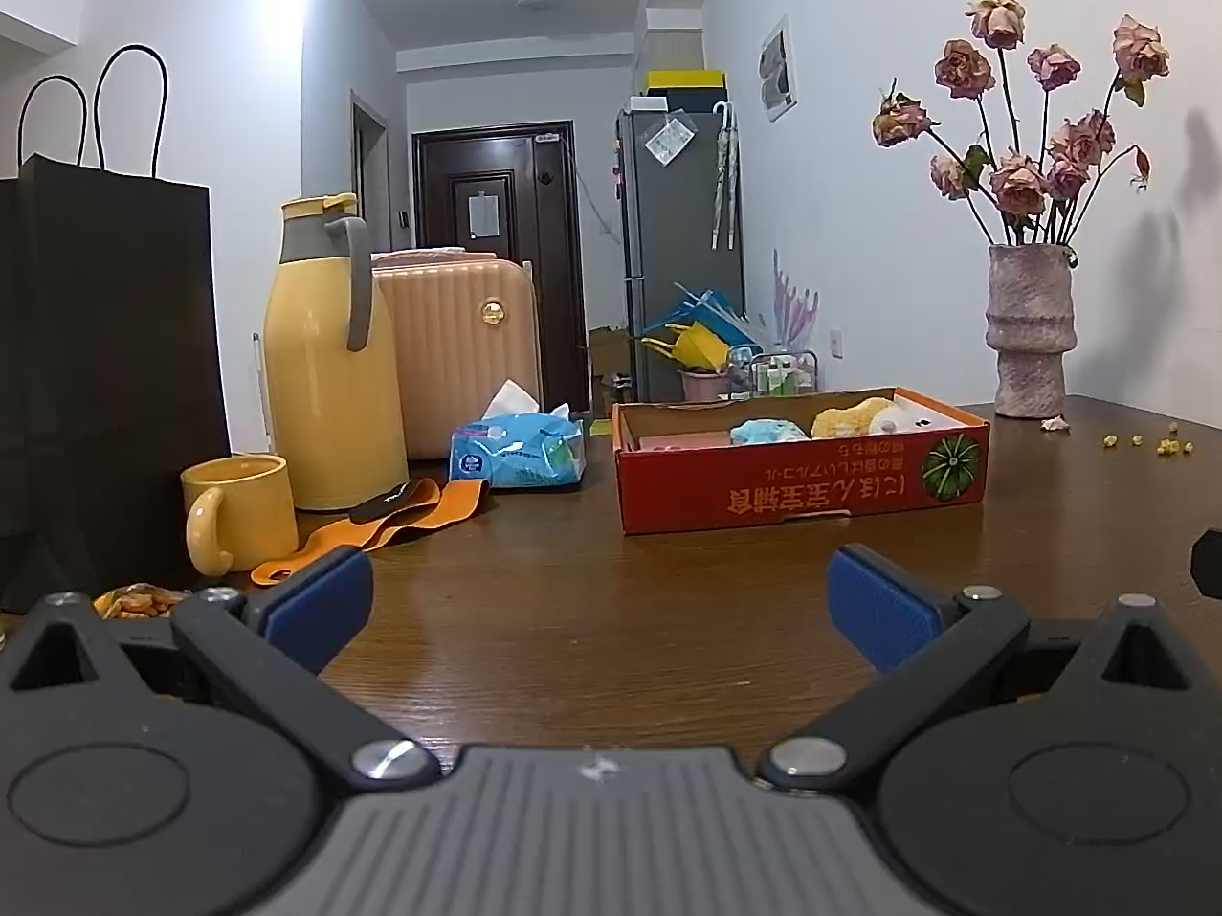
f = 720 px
A person faces the camera. To push the blue tissue pack toward the yellow thermos, which way should they slide it, their left or right?
A: right B: left
Answer: A
For someone opposite the camera, to bring the yellow thermos closer to the blue tissue pack, should I say move it to your left or right?
A: right B: left
Answer: B
